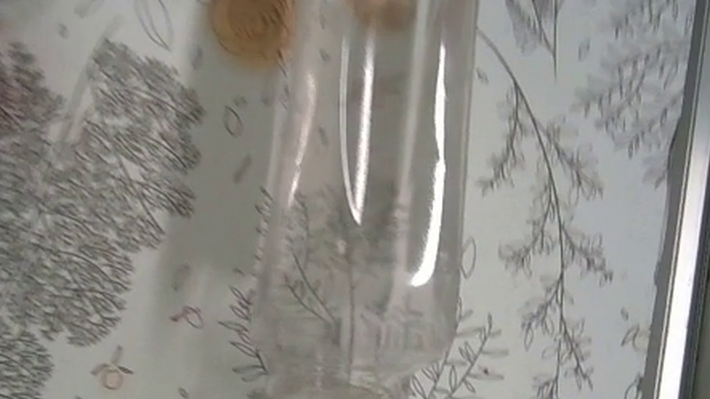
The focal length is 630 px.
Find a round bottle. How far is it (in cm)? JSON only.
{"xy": [358, 290], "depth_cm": 18.7}
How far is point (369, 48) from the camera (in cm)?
19.4
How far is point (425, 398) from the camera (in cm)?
18.6
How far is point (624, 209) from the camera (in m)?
0.19
